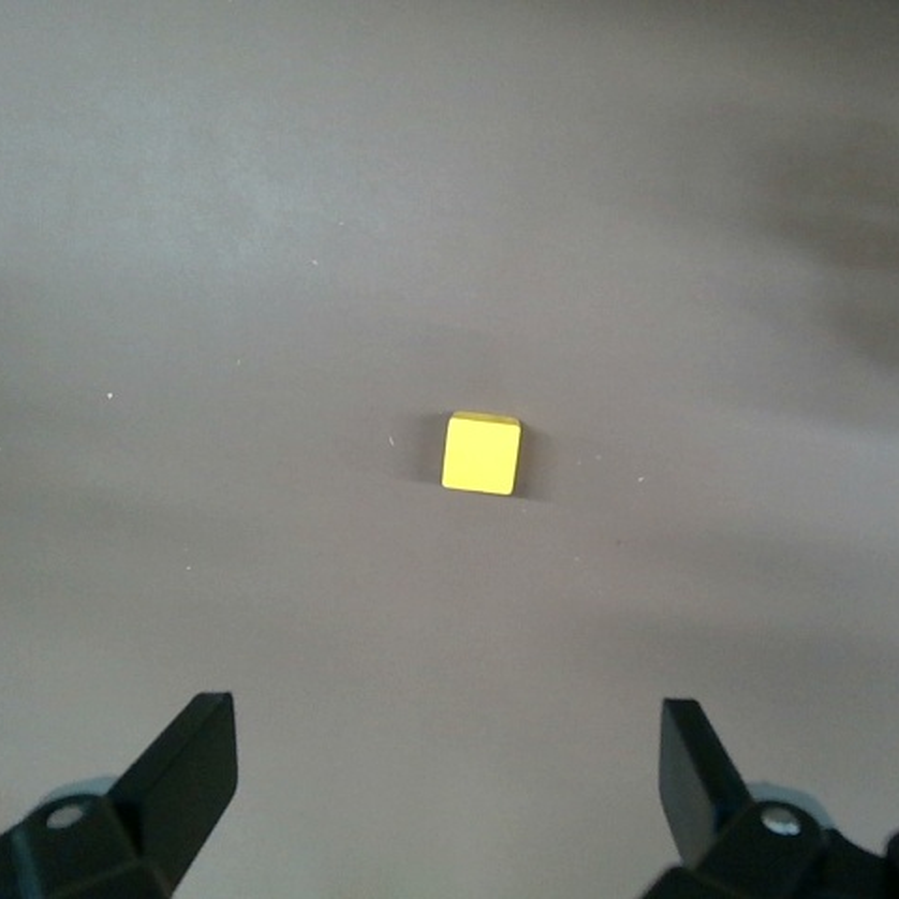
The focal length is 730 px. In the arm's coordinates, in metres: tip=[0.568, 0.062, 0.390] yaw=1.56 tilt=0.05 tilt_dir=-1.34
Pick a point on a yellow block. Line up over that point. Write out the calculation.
Yellow block: at (484, 441)
Going straight down, the gripper lands at: (505, 473)
Gap right in the image: about -0.015 m
Gap up in the image: about 0.023 m
Image right, in the arm's axes = (cos(yaw), sin(yaw)) = (cos(1.56), sin(1.56)) = (0.011, 1.000)
Image up, in the arm's axes = (-sin(yaw), cos(yaw)) = (-1.000, 0.011)
Move = gap right * image right + gap up * image up = -0.015 * (0.011, 1.000) + 0.023 * (-1.000, 0.011) = (-0.023, -0.015) m
New position = tip + move = (0.568, 0.062) + (-0.023, -0.015) = (0.545, 0.047) m
Length of the move = sqrt((-0.023)^2 + (-0.015)^2) = 0.027 m
Lined up already (within 0.02 m)? 0.027 >= 0.02, so no
